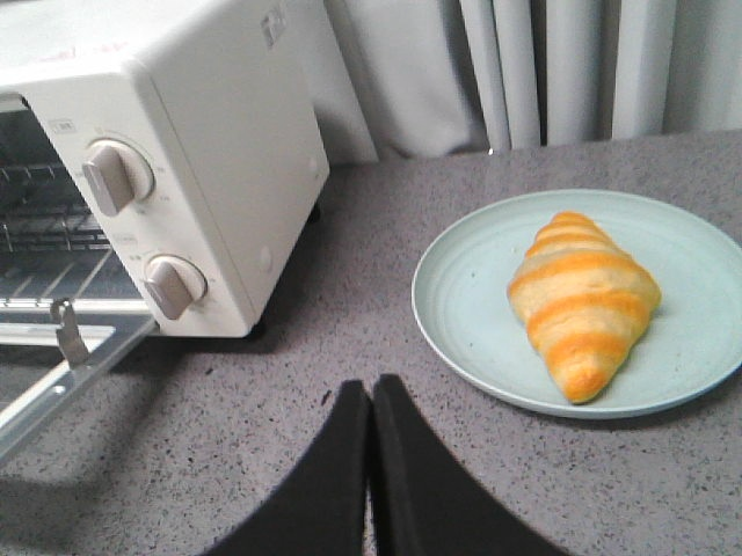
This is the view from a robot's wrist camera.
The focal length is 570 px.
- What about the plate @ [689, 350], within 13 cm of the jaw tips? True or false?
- False
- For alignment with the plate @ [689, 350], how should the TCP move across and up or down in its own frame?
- Right 17.5 cm; down 8.4 cm
